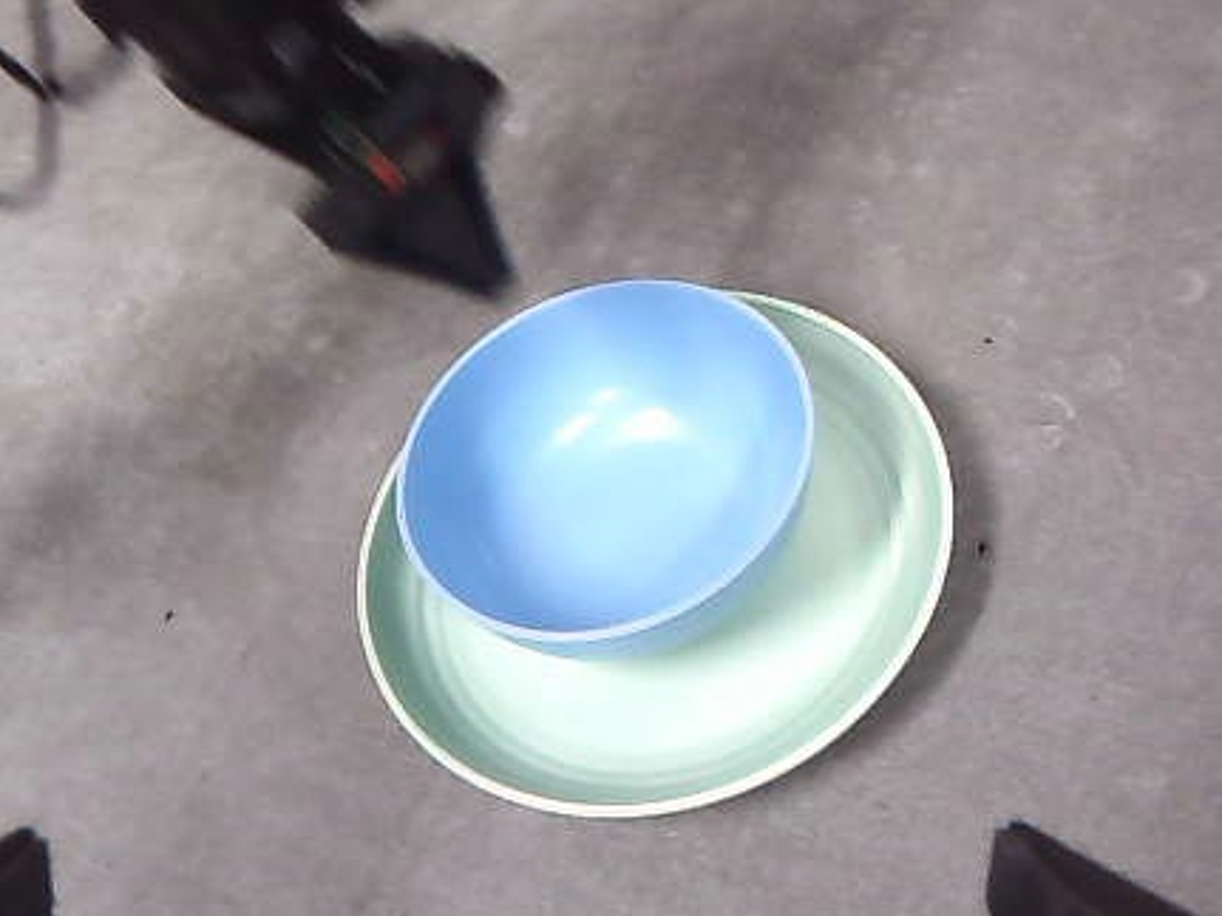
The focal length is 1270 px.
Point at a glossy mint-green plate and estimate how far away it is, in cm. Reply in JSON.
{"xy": [681, 727], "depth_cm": 40.5}
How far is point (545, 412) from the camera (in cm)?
46.8
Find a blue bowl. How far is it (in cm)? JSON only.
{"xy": [605, 463], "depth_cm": 46.7}
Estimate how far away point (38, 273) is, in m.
0.641
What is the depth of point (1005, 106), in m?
0.492
